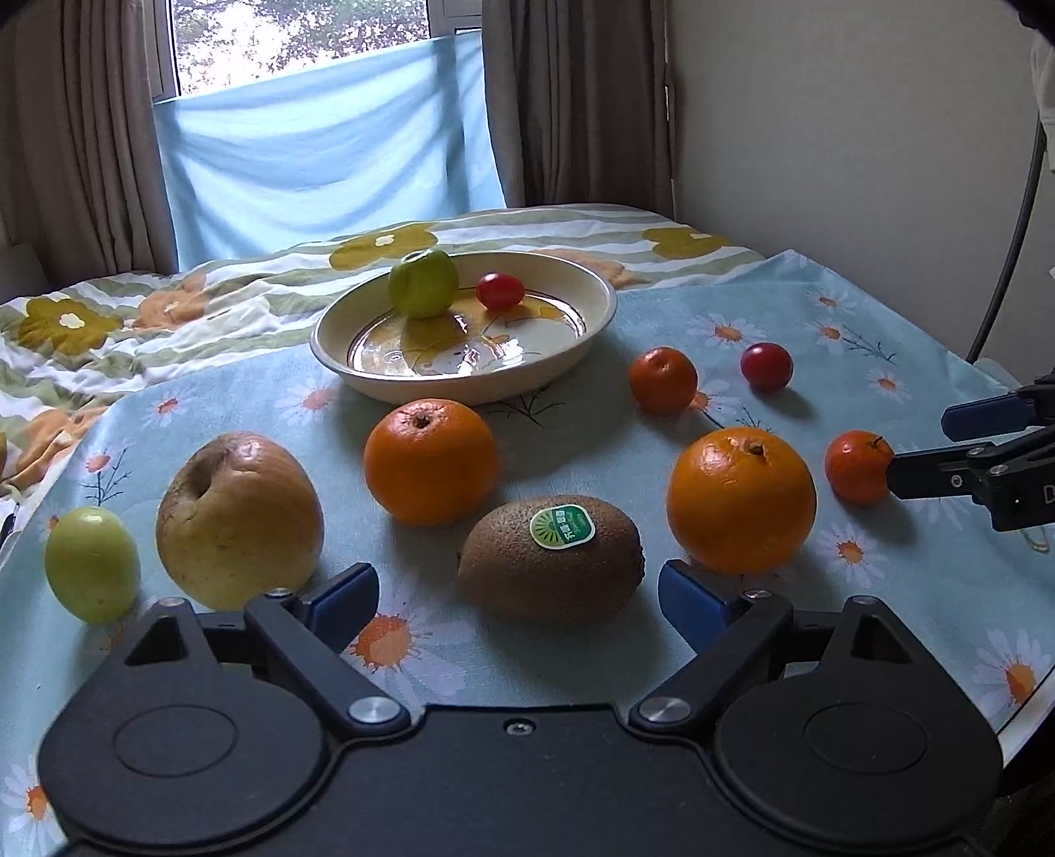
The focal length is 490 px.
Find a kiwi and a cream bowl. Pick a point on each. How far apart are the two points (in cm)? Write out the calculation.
Kiwi: at (551, 567), depth: about 15.4 cm
Cream bowl: at (370, 376), depth: about 24.3 cm
Difference across the image: about 11.6 cm
Depth difference = 24.3 - 15.4 = 8.9 cm
Distance = sqrt(difference across the image^2 + depth difference^2) = sqrt(11.6^2 + 8.9^2) = 14.6 cm
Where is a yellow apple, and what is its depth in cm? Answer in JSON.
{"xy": [239, 519], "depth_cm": 14.7}
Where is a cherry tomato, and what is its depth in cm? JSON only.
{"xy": [500, 291], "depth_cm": 34.0}
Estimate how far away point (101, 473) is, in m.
0.255
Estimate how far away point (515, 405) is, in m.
0.274
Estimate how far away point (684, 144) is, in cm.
121.1
